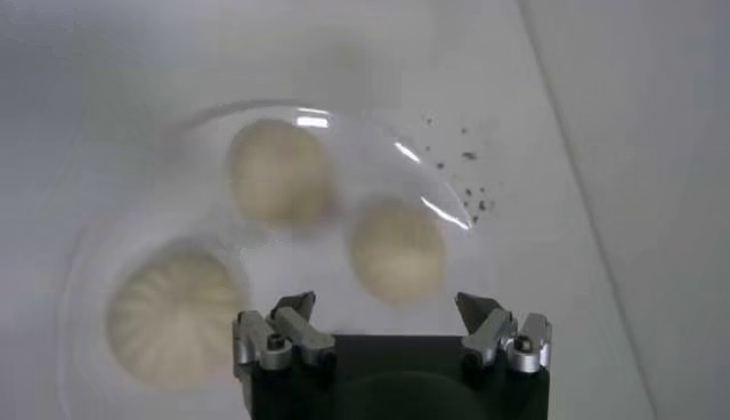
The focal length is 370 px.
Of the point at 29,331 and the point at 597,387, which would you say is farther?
the point at 597,387

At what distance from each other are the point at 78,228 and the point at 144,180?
0.185 feet

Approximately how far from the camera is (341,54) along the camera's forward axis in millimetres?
347

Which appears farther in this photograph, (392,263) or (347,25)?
(347,25)

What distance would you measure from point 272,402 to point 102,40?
0.308 m

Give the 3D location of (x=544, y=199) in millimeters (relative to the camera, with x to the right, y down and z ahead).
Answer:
(180, -13, 381)

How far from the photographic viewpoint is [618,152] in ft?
1.322

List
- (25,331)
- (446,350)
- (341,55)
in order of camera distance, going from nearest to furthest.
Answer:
(446,350) → (25,331) → (341,55)

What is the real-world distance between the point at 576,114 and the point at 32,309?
1.696 feet

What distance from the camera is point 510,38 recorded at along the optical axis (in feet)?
1.364

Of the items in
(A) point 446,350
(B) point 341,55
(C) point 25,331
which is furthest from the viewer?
(B) point 341,55

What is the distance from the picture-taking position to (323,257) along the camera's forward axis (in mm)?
298

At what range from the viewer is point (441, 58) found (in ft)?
1.249

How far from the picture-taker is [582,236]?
385 mm

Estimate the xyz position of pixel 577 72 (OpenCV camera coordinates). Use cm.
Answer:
(24.5, -16.3, 43.5)

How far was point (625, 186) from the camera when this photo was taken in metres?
0.397

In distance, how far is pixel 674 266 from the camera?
0.356 meters

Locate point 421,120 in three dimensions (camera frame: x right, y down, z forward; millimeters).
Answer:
(50, -87, 357)

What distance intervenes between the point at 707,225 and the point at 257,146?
1.294ft

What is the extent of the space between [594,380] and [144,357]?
384 mm

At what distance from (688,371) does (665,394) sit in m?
0.036

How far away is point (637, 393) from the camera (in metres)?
0.362
